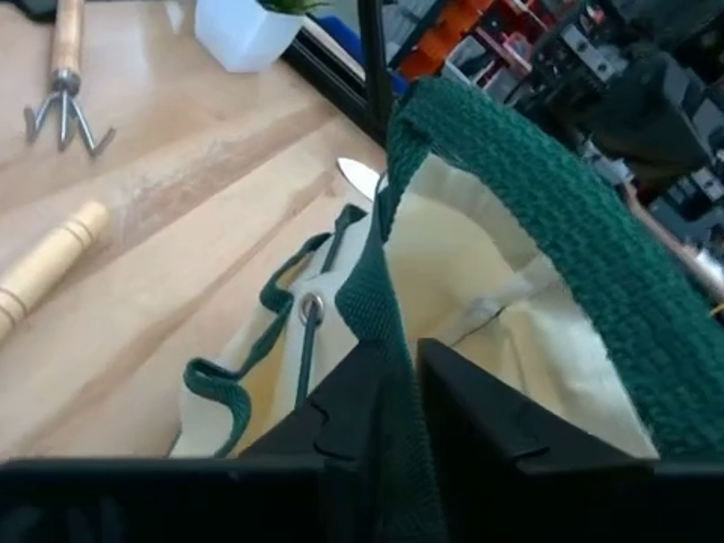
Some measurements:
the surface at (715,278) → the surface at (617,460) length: 222 cm.
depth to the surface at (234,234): 31 cm.
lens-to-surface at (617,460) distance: 6 cm.
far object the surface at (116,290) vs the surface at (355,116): The surface at (355,116).
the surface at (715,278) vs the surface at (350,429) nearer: The surface at (350,429).
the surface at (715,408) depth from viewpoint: 8 cm.
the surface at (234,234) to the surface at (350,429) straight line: 26 cm.
